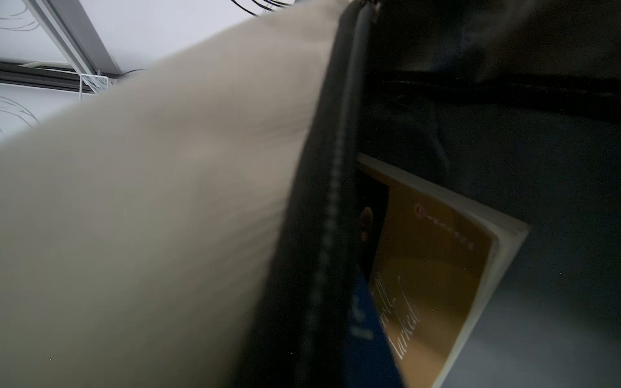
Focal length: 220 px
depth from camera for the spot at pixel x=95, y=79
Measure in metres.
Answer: 0.512 m
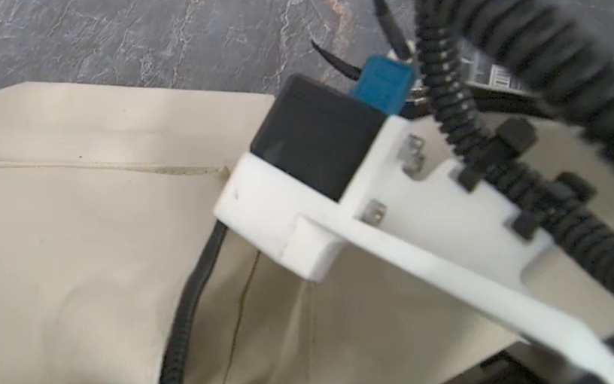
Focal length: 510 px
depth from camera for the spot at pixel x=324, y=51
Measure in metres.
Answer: 0.345 m
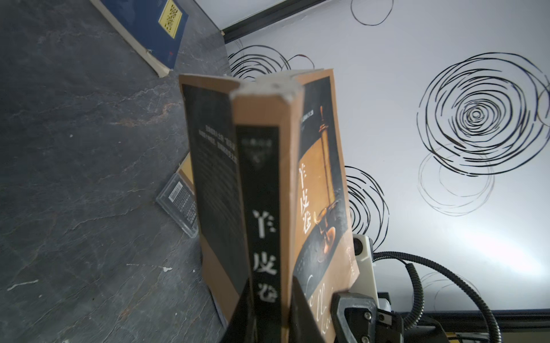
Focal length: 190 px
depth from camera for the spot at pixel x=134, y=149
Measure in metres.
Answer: 0.254 m
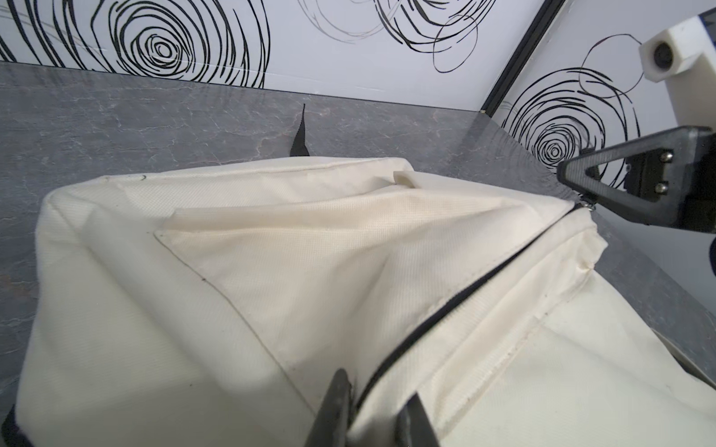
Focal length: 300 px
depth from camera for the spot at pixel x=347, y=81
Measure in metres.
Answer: 0.596 m
